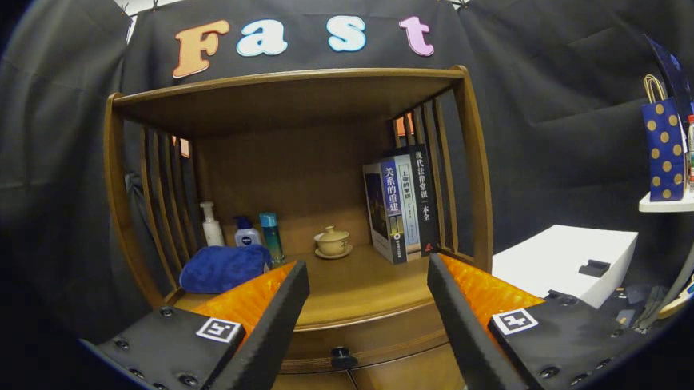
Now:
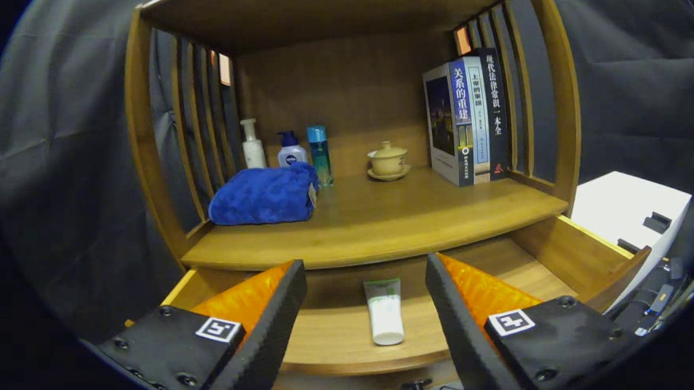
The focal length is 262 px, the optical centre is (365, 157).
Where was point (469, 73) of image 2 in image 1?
[399, 171]
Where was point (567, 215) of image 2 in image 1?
hidden
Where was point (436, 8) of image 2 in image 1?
[374, 107]
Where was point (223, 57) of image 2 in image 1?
[183, 141]
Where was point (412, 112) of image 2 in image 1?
[354, 197]
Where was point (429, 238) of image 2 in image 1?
[364, 308]
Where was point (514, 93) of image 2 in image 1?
[439, 182]
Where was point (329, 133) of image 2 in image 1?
[279, 218]
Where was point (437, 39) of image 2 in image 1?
[378, 127]
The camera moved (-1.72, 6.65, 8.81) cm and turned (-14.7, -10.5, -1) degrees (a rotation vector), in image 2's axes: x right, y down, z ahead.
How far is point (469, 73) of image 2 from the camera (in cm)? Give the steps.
In image 1: (399, 171)
Lens distortion: too large to triangulate
Depth: about 41.9 cm
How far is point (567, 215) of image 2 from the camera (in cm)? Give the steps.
In image 1: hidden, so can't triangulate
Depth: about 29.4 cm
